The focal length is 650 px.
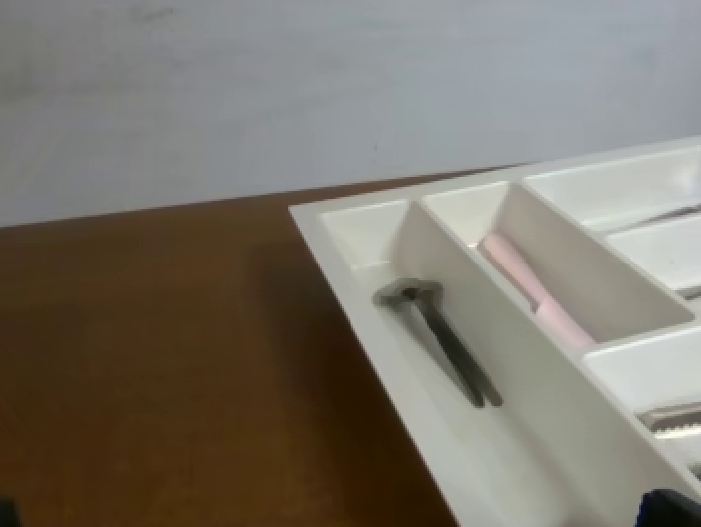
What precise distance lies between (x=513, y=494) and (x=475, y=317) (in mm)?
122

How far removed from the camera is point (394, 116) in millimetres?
624

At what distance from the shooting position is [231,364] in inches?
15.56

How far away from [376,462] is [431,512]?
40 mm

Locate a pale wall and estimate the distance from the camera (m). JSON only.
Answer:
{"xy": [294, 60], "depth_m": 0.583}

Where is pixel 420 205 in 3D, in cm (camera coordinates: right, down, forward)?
(5.0, -4.1, 47.0)

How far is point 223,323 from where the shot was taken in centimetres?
43.6

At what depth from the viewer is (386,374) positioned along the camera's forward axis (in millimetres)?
315

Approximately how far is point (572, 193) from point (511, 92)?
165 millimetres

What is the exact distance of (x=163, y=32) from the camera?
553 millimetres

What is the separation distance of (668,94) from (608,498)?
1.678 ft

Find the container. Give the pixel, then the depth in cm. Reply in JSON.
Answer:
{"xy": [531, 520], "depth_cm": 28.5}

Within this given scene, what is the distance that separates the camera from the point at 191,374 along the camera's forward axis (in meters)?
0.389

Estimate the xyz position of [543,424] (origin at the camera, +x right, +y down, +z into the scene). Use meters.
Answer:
(0.098, 0.082, 0.328)

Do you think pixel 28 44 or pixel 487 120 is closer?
pixel 28 44

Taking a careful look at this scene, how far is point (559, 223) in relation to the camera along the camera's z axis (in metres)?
0.454

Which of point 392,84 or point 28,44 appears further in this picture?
point 392,84

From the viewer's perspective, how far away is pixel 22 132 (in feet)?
1.857

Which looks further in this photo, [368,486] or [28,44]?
[28,44]
